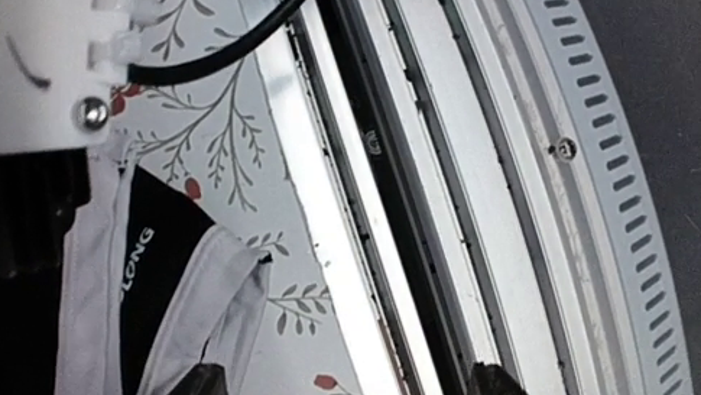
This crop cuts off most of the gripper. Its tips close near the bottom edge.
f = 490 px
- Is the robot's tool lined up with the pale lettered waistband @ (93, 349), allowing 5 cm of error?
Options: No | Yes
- No
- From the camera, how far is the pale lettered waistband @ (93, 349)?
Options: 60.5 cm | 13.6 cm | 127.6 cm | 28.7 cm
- 13.6 cm
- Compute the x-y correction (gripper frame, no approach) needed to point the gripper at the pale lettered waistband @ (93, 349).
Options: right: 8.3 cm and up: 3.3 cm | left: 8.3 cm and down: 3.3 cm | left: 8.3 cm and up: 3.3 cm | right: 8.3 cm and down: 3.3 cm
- left: 8.3 cm and down: 3.3 cm
